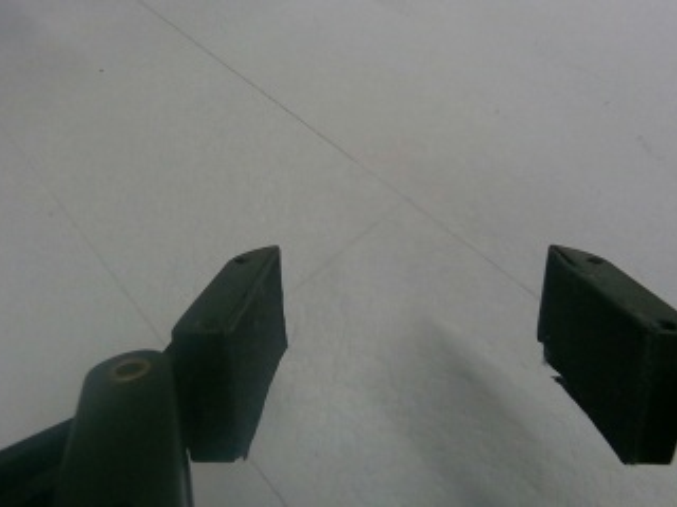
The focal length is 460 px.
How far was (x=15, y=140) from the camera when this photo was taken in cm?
20.2

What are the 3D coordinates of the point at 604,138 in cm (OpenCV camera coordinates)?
(10.6, -4.6, 17.6)

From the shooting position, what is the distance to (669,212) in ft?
0.51

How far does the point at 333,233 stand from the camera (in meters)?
0.16

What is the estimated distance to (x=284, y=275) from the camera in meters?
0.15

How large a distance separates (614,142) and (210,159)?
161 millimetres

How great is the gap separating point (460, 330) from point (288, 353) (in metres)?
0.05

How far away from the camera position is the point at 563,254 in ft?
0.29

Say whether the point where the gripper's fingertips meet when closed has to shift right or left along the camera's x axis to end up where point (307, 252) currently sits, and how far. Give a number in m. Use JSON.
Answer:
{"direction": "left", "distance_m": 0.027}

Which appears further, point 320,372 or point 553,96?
point 553,96

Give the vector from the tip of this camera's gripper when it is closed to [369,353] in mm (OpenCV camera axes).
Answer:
(-8, 24, 27)

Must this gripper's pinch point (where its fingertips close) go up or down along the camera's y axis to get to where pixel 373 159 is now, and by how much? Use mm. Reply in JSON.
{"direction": "up", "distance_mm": 43}

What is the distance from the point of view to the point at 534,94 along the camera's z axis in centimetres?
19.3

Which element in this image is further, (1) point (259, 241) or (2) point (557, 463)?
(1) point (259, 241)

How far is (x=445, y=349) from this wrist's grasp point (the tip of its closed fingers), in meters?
0.04

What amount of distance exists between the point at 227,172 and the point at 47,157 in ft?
0.25

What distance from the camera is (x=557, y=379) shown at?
0.13m

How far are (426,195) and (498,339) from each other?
5.9cm

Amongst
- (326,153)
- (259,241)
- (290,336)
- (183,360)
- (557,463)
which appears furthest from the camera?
(326,153)

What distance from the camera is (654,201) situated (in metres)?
0.16

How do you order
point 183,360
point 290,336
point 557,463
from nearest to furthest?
1. point 183,360
2. point 557,463
3. point 290,336

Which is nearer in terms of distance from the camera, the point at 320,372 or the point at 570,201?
the point at 320,372

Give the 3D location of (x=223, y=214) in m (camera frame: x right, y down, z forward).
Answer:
(-0.042, -0.014, 0.171)

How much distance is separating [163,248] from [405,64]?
133 mm

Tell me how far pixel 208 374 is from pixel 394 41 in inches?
7.77

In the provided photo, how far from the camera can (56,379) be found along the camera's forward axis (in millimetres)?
143

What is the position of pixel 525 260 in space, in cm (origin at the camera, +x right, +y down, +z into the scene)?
(6.3, 0.2, 15.0)
